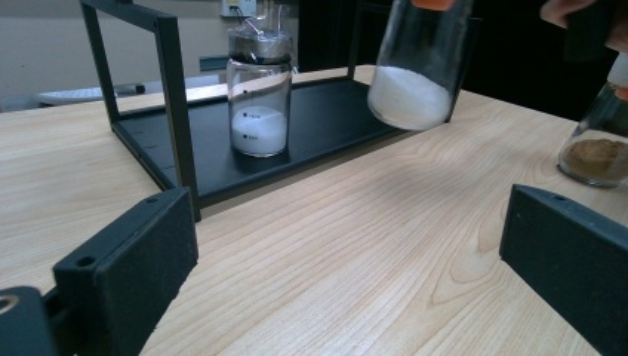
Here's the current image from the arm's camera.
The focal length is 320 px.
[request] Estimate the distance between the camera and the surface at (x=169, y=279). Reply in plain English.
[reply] Looks like 8.1 cm.
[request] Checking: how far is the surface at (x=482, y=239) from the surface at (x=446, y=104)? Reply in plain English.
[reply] I get 13.4 cm.
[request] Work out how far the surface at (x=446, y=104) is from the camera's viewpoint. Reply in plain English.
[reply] Maybe 31.9 cm.
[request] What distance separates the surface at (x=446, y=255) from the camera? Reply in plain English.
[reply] That's 27.2 cm.
